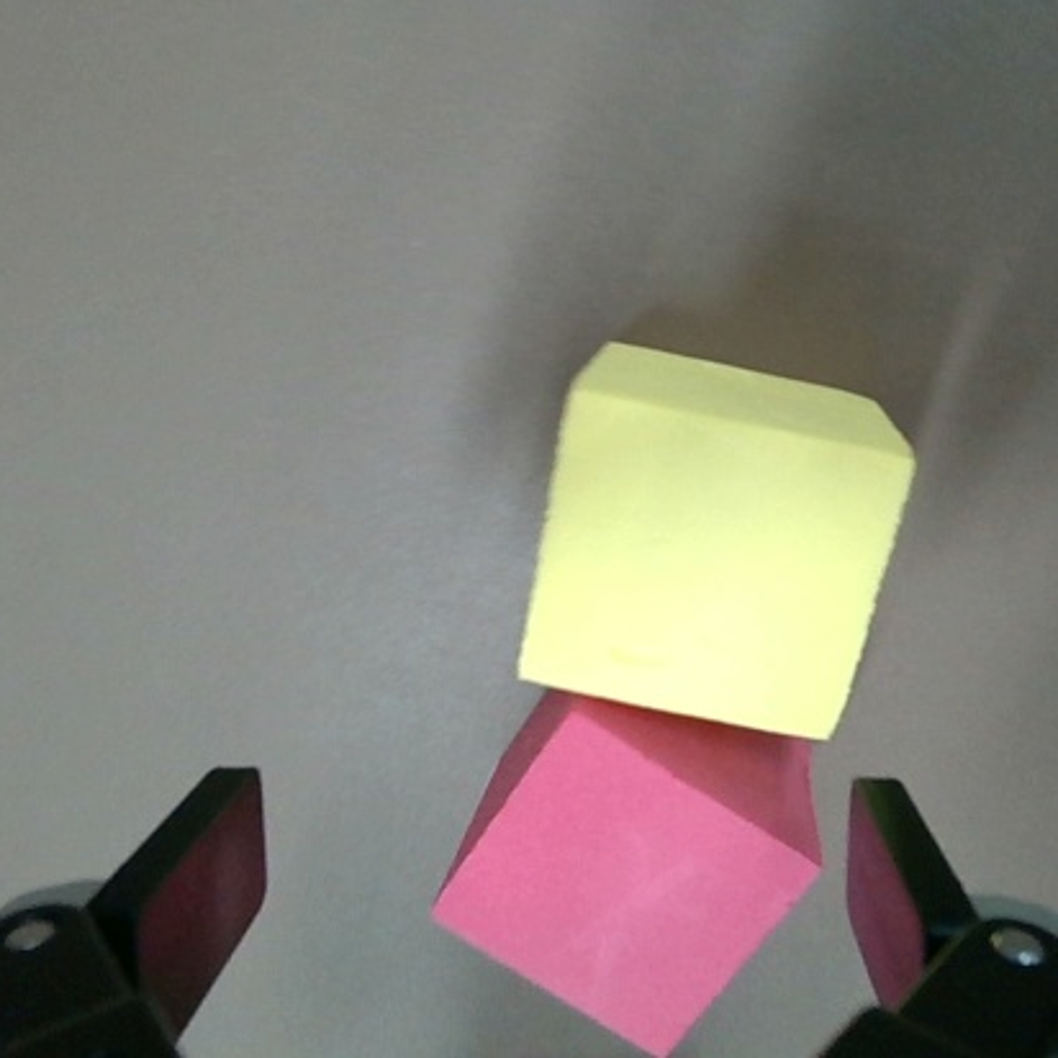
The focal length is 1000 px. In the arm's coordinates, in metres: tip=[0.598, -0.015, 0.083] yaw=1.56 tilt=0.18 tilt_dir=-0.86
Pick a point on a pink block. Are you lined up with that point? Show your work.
Pink block: pixel (643, 841)
Spot straight below the gripper: (588, 736)
Gap right in the picture ≈ 0.010 m
Gap up in the picture ≈ -0.023 m
Picture right, in the arm's axes = (cos(yaw), sin(yaw)) = (cos(1.56), sin(1.56)) = (0.011, 1.000)
Picture up, in the arm's axes = (-sin(yaw), cos(yaw)) = (-1.000, 0.011)
Move = gap right * picture right + gap up * picture up = 0.010 * (0.011, 1.000) + (-0.023) * (-1.000, 0.011) = (0.023, 0.010) m
Goal = tip + move = (0.598, -0.015) + (0.023, 0.010) = (0.621, -0.005) m
Length of the move = sqrt(0.023^2 + 0.010^2) = 0.025 m
Lined up (within 0.02 m)? 0.025 >= 0.02, so no
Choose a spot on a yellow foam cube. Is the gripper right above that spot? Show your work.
Yellow foam cube: pixel (728, 499)
Spot straight below the gripper: (588, 736)
Gap right in the picture ≈ 0.026 m
Gap up in the picture ≈ 0.048 m
Picture right, in the arm's axes = (cos(yaw), sin(yaw)) = (cos(1.56), sin(1.56)) = (0.011, 1.000)
Picture up, in the arm's axes = (-sin(yaw), cos(yaw)) = (-1.000, 0.011)
Move = gap right * picture right + gap up * picture up = 0.026 * (0.011, 1.000) + 0.048 * (-1.000, 0.011) = (-0.048, 0.027) m
Goal = tip + move = (0.598, -0.015) + (-0.048, 0.027) = (0.550, 0.012) m
Length of the move = sqrt((-0.048)^2 + 0.027^2) = 0.055 m
Lined up (within 0.02 m)? 0.055 >= 0.02, so no
